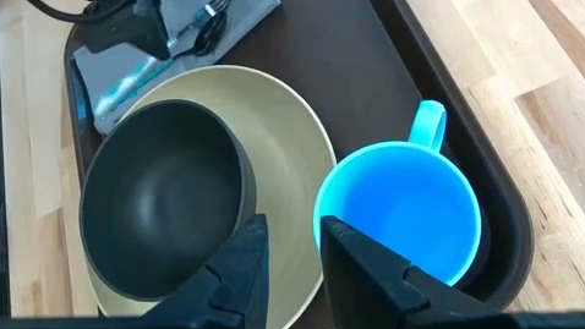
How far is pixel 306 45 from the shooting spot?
0.371 meters

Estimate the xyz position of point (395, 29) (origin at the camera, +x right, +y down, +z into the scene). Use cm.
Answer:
(8.6, -11.2, 34.0)

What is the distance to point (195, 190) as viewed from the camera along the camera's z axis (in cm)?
34.6

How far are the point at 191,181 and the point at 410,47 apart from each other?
21.5cm

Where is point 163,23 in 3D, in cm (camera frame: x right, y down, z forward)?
(-13.2, -14.4, 39.7)

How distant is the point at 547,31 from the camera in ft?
0.997

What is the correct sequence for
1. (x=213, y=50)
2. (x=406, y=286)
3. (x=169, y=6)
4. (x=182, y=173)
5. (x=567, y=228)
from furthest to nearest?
(x=169, y=6) → (x=213, y=50) → (x=182, y=173) → (x=567, y=228) → (x=406, y=286)

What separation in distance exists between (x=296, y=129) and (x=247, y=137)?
53 millimetres

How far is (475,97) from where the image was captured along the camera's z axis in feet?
1.020

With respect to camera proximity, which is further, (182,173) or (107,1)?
(182,173)

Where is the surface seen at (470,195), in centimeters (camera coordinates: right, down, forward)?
(8.9, 1.5, 20.8)

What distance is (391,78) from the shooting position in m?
0.336

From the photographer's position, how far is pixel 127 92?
42.8 centimetres

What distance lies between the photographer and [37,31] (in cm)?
53.3

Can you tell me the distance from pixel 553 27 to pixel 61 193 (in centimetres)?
49.5

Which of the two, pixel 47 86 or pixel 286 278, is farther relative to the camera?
pixel 47 86

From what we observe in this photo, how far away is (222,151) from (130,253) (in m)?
0.114

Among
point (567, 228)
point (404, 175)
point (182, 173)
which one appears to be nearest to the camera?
point (404, 175)

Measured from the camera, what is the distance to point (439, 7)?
337mm

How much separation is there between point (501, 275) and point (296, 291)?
135 millimetres

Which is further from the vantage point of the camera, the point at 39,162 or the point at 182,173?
the point at 39,162

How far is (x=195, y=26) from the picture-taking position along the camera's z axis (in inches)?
16.31

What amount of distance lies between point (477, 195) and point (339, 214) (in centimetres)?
10.4
